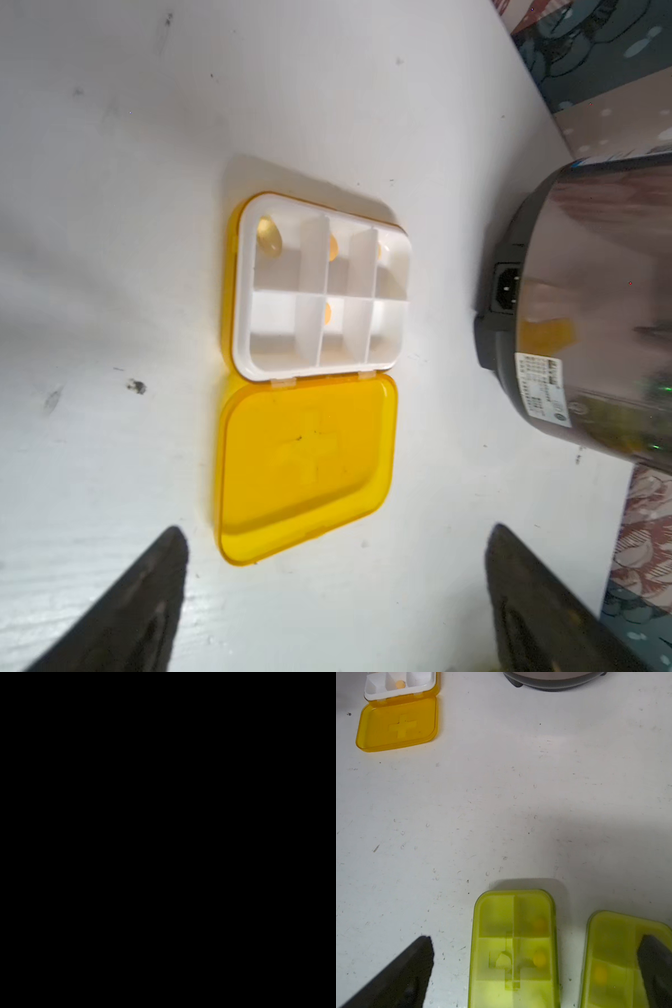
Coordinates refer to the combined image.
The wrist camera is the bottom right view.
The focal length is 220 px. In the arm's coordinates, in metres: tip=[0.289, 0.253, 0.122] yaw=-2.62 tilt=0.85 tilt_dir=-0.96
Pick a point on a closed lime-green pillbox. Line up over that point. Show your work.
Closed lime-green pillbox: pixel (514, 954)
Where the gripper would land: (548, 932)
Offset right in the image ≈ -0.027 m
Offset up in the image ≈ -0.015 m
Image right, in the arm's axes = (cos(yaw), sin(yaw)) = (cos(-2.62), sin(-2.62)) = (-0.867, -0.498)
Image up, in the arm's axes = (-sin(yaw), cos(yaw)) = (0.498, -0.867)
Move = offset right × image right + offset up × image up = -0.027 × (-0.867, -0.498) + (-0.015) × (0.498, -0.867) = (0.016, 0.026) m
Goal = tip + move = (0.289, 0.253) + (0.016, 0.026) = (0.305, 0.279) m
Distance to move = √(0.016² + 0.026²) = 0.031 m
Lined up to begin with (within 0.02 m)? 0.031 ≥ 0.02, so no
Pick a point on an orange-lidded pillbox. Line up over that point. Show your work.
Orange-lidded pillbox: pixel (400, 702)
Where the gripper would land: (548, 932)
Offset right in the image ≈ -0.192 m
Offset up in the image ≈ 0.252 m
Image right, in the arm's axes = (cos(yaw), sin(yaw)) = (cos(-2.62), sin(-2.62)) = (-0.867, -0.498)
Image up, in the arm's axes = (-sin(yaw), cos(yaw)) = (0.498, -0.867)
Move = offset right × image right + offset up × image up = -0.192 × (-0.867, -0.498) + 0.252 × (0.498, -0.867) = (0.292, -0.123) m
Goal = tip + move = (0.289, 0.253) + (0.292, -0.123) = (0.581, 0.130) m
Distance to move = √(0.292² + (-0.123)²) = 0.317 m
Lined up to begin with (within 0.02 m)? 0.317 ≥ 0.02, so no
